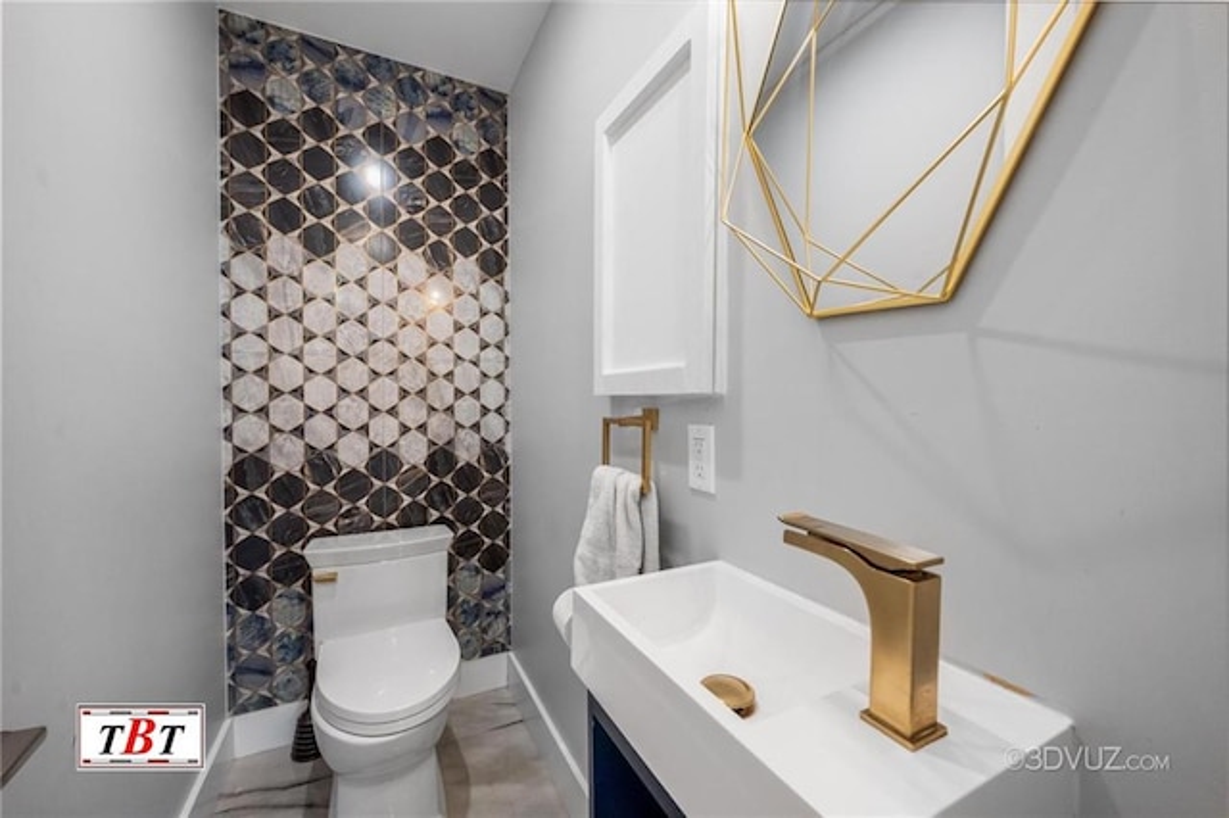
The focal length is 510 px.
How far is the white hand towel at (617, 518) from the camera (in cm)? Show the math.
Edge pixels: (612, 465), (612, 580)
Real size ≈ 25.2 cm
Size in pixels = 580 - 465 = 115 px
Distance = focal length × real size / size in pixels = 510 × 25.2 / 115 = 111.8 cm
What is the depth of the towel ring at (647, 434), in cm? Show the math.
Edge pixels: (648, 407), (641, 495)
Real size ≈ 20.0 cm
Size in pixels = √((648 - 641)² + (495 - 407)²) = 88 px
Distance = focal length × real size / size in pixels = 510 × 20.0 / 88 = 115.9 cm
